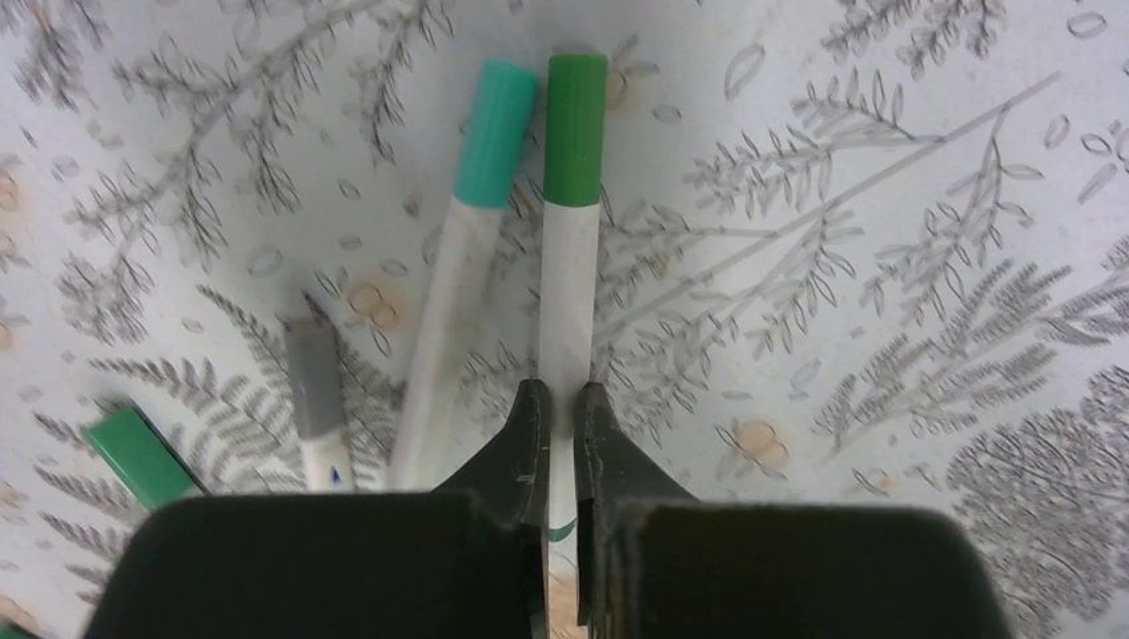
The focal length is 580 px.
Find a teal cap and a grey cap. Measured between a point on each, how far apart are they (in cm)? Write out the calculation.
Teal cap: pixel (495, 133), depth ≈ 12.4 cm
Grey cap: pixel (313, 380), depth ≈ 14.7 cm
Difference across the image ≈ 7.4 cm
Depth difference = 14.7 - 12.4 = 2.3 cm
Total distance = √(difference across the image² + depth difference²) = √(7.4² + 2.3²) = 7.7 cm
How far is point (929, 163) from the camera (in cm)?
12.9
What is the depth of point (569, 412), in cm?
12.0
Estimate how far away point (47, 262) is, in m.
0.15
